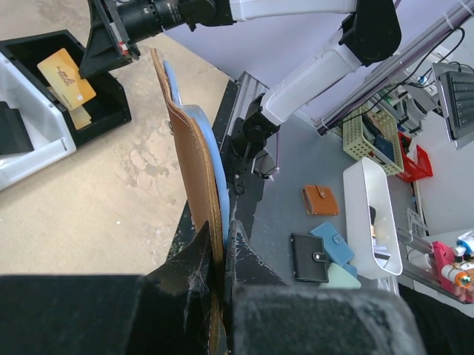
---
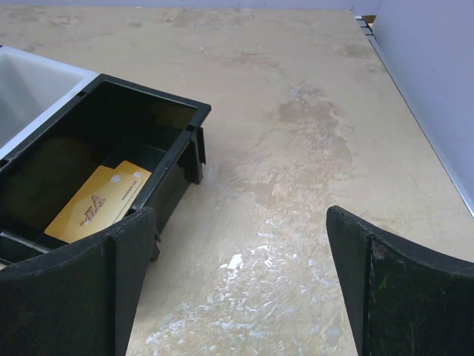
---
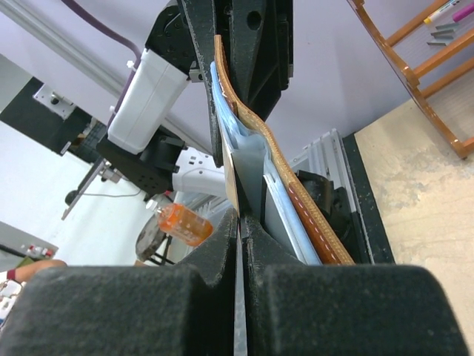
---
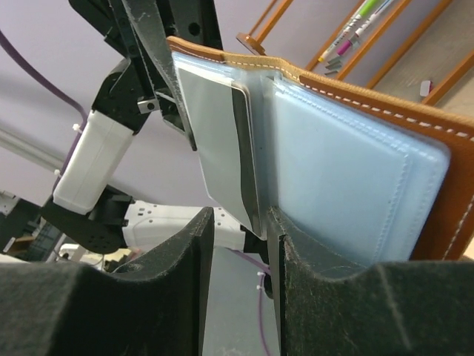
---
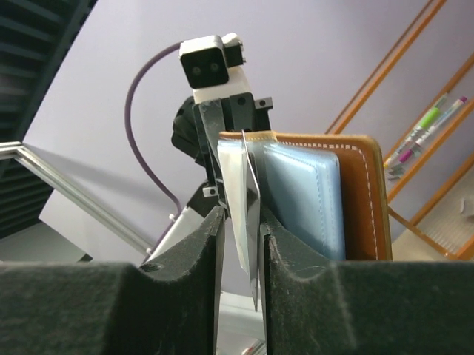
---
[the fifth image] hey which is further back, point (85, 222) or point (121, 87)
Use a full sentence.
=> Of point (85, 222) and point (121, 87), the more distant from the viewpoint is point (85, 222).
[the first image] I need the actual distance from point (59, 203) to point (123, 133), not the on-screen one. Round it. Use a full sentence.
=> The segment joining point (59, 203) and point (123, 133) has a length of 18 cm.
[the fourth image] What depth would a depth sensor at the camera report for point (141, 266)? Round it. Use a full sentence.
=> In camera coordinates, point (141, 266) has a depth of 7 cm.
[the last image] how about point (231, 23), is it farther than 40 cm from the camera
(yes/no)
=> yes
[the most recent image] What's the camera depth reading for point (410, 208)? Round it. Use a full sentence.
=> The z-distance from the camera to point (410, 208) is 65 cm.
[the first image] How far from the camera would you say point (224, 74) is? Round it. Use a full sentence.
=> From the look of it, point (224, 74) is 82 cm from the camera.
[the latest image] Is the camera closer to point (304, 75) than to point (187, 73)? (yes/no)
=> no
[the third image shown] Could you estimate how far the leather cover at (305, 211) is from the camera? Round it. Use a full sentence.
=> The leather cover at (305, 211) is at a depth of 9 cm.
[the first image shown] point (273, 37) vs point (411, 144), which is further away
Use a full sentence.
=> Depth comparison of point (273, 37) and point (411, 144): the farther is point (411, 144).
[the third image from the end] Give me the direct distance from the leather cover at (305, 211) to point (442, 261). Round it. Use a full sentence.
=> Going straight from the leather cover at (305, 211) to point (442, 261) covers 41 cm.
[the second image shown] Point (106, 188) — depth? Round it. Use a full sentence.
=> Relative to the camera, point (106, 188) sits at a depth of 29 cm.
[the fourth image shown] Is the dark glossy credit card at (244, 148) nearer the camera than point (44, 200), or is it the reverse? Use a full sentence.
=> Of the dark glossy credit card at (244, 148) and point (44, 200), the lower depth value goes to the dark glossy credit card at (244, 148).
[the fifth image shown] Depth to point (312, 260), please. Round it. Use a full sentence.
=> Point (312, 260) has a depth from the camera of 8 cm.
